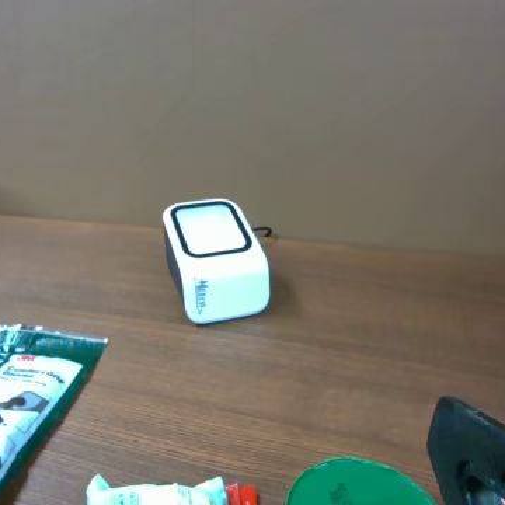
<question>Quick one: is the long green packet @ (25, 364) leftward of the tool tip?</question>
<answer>yes</answer>
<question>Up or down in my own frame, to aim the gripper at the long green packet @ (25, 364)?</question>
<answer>down</answer>
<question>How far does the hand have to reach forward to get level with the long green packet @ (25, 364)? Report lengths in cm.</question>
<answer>23.0 cm</answer>
